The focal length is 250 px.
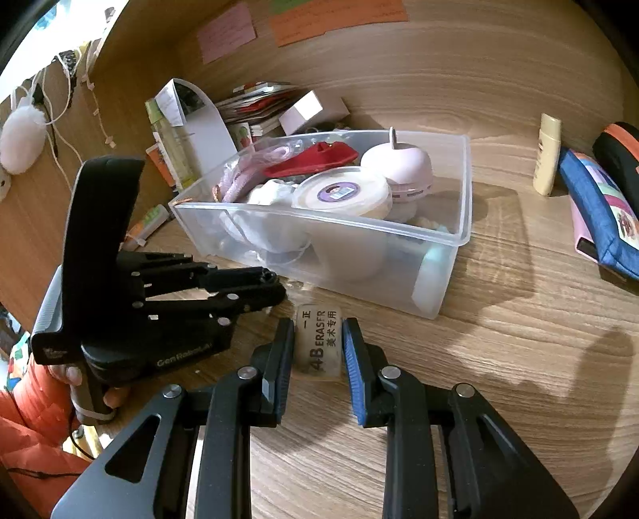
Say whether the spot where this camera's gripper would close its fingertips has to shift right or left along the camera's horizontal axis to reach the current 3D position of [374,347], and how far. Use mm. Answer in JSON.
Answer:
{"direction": "right", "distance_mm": 23}

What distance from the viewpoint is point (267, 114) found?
0.281m

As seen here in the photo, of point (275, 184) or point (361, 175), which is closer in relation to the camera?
point (361, 175)

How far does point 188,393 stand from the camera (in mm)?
68

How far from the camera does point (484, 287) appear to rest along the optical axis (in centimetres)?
15.1

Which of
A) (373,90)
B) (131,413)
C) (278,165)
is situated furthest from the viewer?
(373,90)

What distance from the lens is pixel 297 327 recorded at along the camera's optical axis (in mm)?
122

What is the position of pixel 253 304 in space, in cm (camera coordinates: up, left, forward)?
(-2.7, 4.3, 16.3)

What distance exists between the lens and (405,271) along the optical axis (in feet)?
0.421

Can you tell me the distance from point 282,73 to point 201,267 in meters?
0.342

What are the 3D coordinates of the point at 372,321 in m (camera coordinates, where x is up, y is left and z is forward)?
(-0.038, -0.039, 0.161)

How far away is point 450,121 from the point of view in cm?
25.2

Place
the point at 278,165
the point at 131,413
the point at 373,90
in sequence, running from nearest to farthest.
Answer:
the point at 131,413 → the point at 278,165 → the point at 373,90

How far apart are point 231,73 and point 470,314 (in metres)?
0.511

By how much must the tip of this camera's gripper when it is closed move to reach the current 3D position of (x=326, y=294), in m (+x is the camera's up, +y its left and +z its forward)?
(0.014, -0.007, 0.059)

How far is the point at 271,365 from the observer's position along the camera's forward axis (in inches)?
3.22

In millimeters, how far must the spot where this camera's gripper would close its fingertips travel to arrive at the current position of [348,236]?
54

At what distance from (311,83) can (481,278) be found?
35.2 centimetres

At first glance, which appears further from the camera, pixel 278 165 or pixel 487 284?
pixel 278 165

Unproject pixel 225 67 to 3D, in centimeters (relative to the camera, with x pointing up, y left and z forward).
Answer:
(37.3, 16.9, 33.2)

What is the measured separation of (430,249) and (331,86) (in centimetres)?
32.2

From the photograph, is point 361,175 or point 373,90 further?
point 373,90

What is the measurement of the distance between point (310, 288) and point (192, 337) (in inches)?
4.16

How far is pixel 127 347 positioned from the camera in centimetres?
8.3

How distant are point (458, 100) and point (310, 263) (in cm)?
28.6

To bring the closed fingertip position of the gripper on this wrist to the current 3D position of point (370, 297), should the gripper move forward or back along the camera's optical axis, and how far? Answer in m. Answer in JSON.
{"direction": "forward", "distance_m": 0.037}

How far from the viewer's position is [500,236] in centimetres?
17.9
